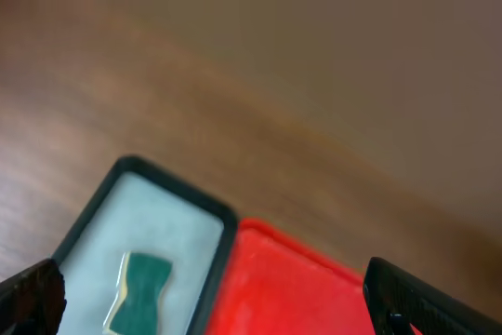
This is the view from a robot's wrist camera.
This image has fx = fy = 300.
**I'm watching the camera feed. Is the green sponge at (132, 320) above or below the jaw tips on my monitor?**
below

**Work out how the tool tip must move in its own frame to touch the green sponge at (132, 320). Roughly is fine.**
left by 9 cm, down by 23 cm, forward by 16 cm

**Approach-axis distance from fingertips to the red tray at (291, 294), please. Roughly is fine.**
24 cm

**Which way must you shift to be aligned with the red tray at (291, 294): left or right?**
right

